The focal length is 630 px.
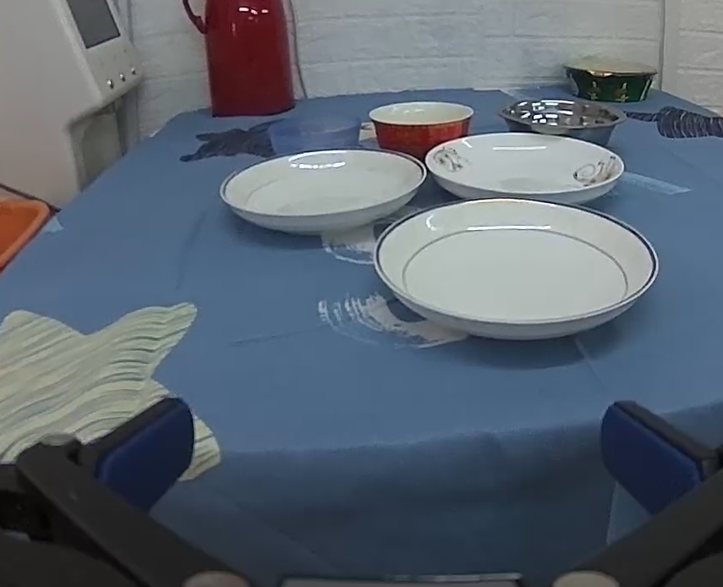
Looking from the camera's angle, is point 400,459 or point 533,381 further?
point 533,381

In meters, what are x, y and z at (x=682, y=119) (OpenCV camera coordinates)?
(0.470, -0.251, 0.814)

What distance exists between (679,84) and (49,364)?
116.6cm

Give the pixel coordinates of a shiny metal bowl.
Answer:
(563, 117)

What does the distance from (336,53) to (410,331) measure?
800 millimetres

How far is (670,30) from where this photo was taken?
1.01 metres

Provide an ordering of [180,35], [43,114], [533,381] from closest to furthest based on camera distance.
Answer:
[533,381]
[43,114]
[180,35]

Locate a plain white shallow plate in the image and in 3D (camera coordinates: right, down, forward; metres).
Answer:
[322, 191], at (-0.036, -0.093, 0.572)

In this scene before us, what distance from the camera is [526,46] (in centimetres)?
103.9

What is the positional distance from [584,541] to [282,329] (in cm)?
21.5

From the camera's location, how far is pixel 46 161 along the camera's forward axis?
2.834 ft

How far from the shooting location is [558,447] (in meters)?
0.28

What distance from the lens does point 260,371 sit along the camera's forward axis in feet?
1.13

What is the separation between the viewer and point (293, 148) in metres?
0.74

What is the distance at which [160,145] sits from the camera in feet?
2.72

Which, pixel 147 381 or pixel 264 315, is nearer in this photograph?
pixel 147 381

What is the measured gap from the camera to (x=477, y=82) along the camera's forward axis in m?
1.07

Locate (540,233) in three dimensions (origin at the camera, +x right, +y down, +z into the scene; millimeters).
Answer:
(132, -43, 450)

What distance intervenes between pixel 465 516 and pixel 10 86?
0.87 meters
